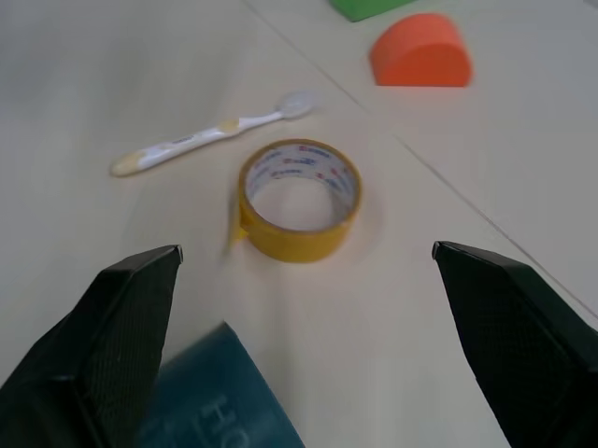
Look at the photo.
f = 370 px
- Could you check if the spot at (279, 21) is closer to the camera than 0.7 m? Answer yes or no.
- yes
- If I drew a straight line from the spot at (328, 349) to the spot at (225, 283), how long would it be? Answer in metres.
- 0.079 m
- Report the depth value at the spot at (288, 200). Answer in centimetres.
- 27.8 cm
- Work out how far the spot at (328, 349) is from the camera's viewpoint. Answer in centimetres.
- 22.7 cm
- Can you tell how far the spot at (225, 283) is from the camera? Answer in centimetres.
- 24.4 cm
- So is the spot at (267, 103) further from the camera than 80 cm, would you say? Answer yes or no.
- no
